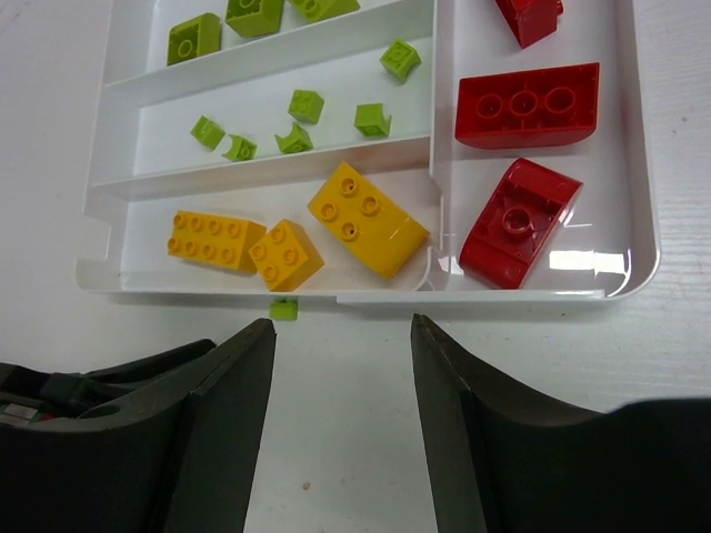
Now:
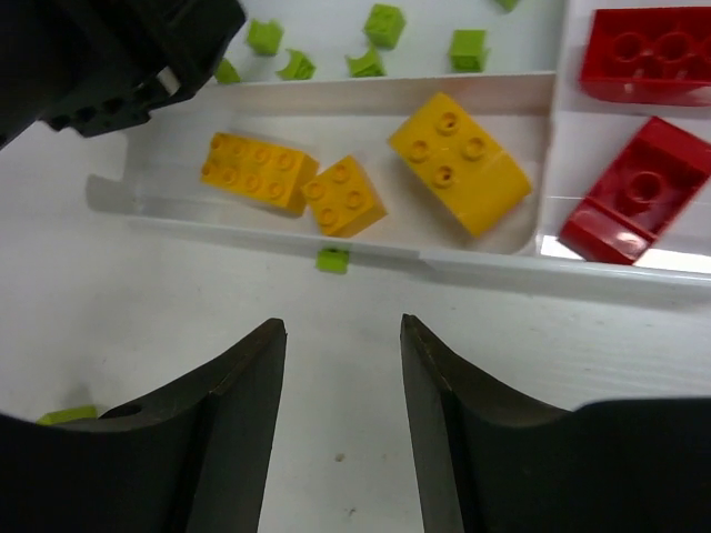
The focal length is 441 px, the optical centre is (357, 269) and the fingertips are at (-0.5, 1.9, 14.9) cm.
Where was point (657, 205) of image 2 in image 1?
[530, 234]
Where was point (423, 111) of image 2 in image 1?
[330, 178]
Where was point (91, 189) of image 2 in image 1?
[77, 272]
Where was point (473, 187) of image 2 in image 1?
[374, 237]
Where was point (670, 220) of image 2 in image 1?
[540, 246]
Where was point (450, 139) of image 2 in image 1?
[351, 200]
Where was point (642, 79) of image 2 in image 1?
[505, 130]
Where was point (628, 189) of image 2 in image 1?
[504, 223]
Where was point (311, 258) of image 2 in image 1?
[265, 309]
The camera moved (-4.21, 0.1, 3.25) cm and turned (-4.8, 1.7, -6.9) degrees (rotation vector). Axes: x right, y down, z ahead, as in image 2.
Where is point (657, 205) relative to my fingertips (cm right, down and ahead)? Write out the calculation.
Same point in image 1: (530, 234)
Lens distortion: small
Without the rotation = (530, 234) rotated by (4.8, -1.7, 6.9) degrees = (522, 217)
Disparity in x = 522 - 657 = -135 px
Pixels from centre = 522 - 357 = 165 px
Depth = (focal length * move right - pixels from centre * move ahead) / disparity = (441 * (-4.21) - 165 * 3.25) / (-135) = (-1856.61 - 536.25) / (-135) = -2392.86 / (-135) = 17.7 cm
Right of the camera ≈ 12.2 cm
Down from the camera ≈ -2.6 cm
From the fingertips = (right, down, depth) - fingertips = (12.2, -2.6, 17.7) - (-0.5, 1.9, 14.9) = (12.7, -4.5, 2.8) cm
Between the fingers? no
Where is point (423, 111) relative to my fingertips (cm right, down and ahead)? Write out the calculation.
Same point in image 1: (330, 178)
Lens distortion: small
Without the rotation = (330, 178) rotated by (4.8, -1.7, 6.9) degrees = (330, 135)
Disparity in x = 330 - 423 = -93 px
Pixels from centre = 330 - 357 = -27 px
Depth = (focal length * move right - pixels from centre * move ahead) / disparity = (441 * (-4.21) - (-27) * 3.25) / (-93) = (-1856.61 - (-87.75)) / (-93) = -1768.86 / (-93) = 19.0 cm
Right of the camera = (x - centre x) * depth / focal length = (423 - 357) * 19.0 / 441 = 2.8 cm
Down from the camera = (y - centre y) * depth / focal length = (111 - 269) * 19.0 / 441 = -6.8 cm
From the fingertips = (right, down, depth) - fingertips = (2.8, -6.8, 19.0) - (-0.5, 1.9, 14.9) = (3.3, -8.7, 4.1) cm
Between the fingers? no
